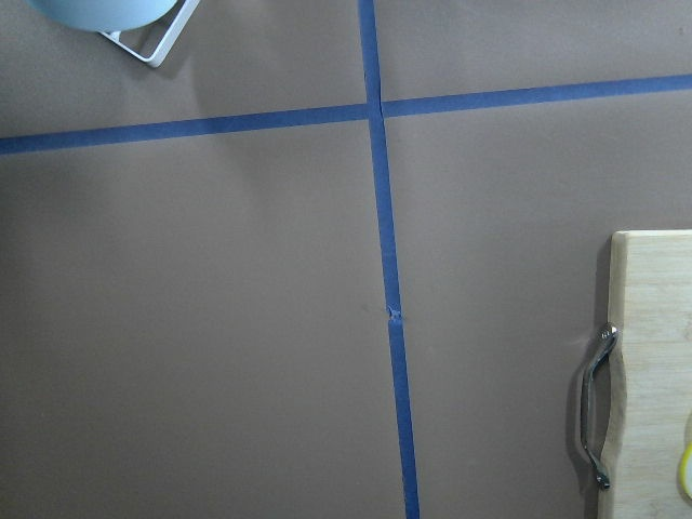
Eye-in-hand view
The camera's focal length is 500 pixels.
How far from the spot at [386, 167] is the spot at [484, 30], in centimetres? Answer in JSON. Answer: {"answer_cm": 10.6}
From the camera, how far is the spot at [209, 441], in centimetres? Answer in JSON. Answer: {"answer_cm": 34.0}
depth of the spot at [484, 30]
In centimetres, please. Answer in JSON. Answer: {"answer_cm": 31.9}
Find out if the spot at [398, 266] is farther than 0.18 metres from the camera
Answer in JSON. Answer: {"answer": true}
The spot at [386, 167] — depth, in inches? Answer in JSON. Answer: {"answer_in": 12.8}
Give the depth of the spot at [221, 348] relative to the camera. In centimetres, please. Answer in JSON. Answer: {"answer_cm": 33.3}
